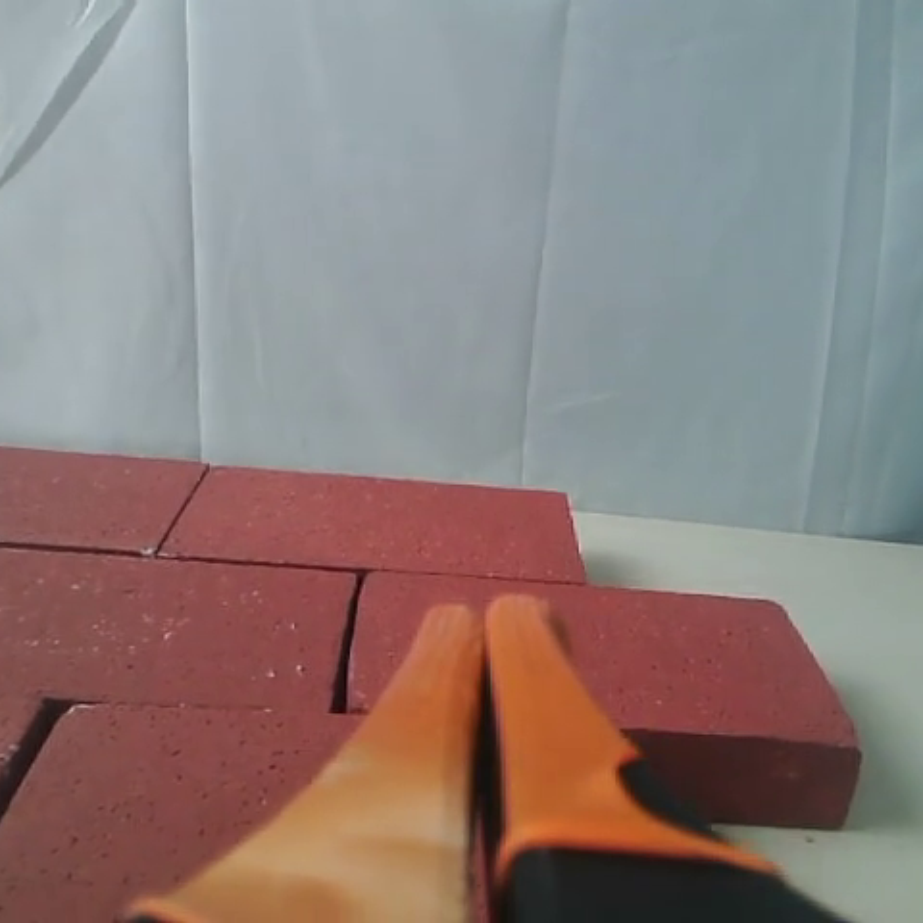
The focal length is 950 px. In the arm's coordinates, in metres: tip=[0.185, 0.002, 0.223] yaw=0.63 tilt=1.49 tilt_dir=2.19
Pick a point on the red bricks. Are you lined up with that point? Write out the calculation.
Red bricks: pixel (593, 656)
Going straight down, the gripper lands: below the image
Gap right in the image ≈ 0.070 m
Gap up in the image ≈ 0.268 m
Image right, in the arm's axes = (cos(yaw), sin(yaw)) = (cos(0.63), sin(0.63)) = (0.808, 0.589)
Image up, in the arm's axes = (-sin(yaw), cos(yaw)) = (-0.589, 0.808)
Move = gap right * image right + gap up * image up = 0.070 * (0.808, 0.589) + 0.268 * (-0.589, 0.808) = (-0.101, 0.258) m
Target = tip + move = (0.185, 0.002) + (-0.101, 0.258) = (0.084, 0.260) m
Distance to move = sqrt((-0.101)^2 + 0.258^2) = 0.277 m
Lined up (within 0.02 m)? 0.277 >= 0.02, so no
